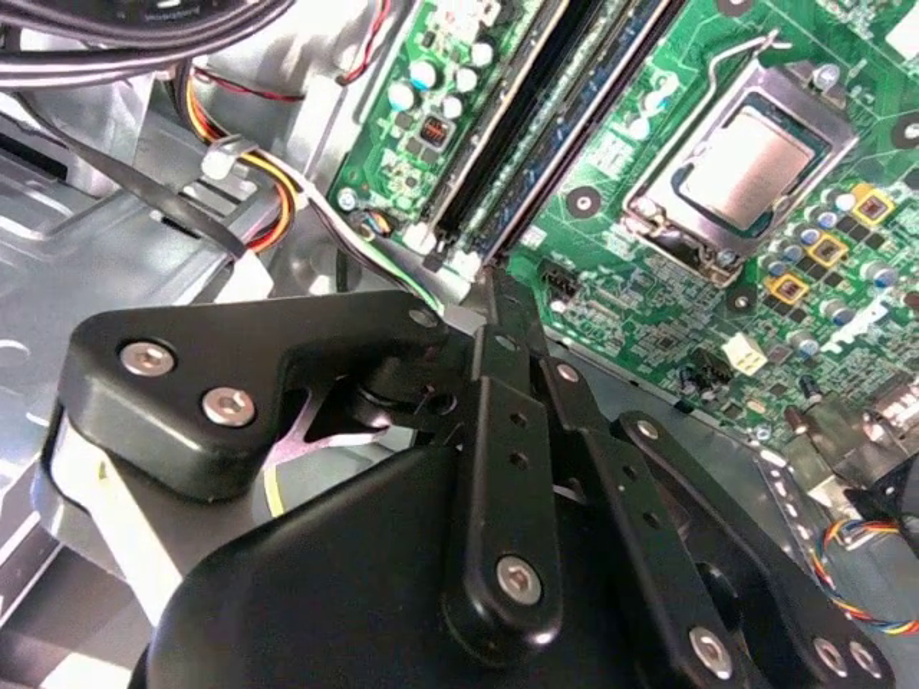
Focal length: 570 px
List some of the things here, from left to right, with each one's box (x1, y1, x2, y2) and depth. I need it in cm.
1. black cable: [0, 0, 294, 90], 12.0 cm
2. black cable: [0, 26, 148, 90], 12.2 cm
3. black cable: [19, 93, 247, 260], 14.4 cm
4. multicolored wire bundle: [181, 78, 303, 253], 17.4 cm
5. red wire: [194, 67, 304, 103], 20.0 cm
6. multicolored wire bundle: [356, 210, 393, 241], 20.8 cm
7. green motherboard: [510, 0, 919, 442], 19.8 cm
8. multicolored wire bundle: [811, 520, 919, 636], 22.3 cm

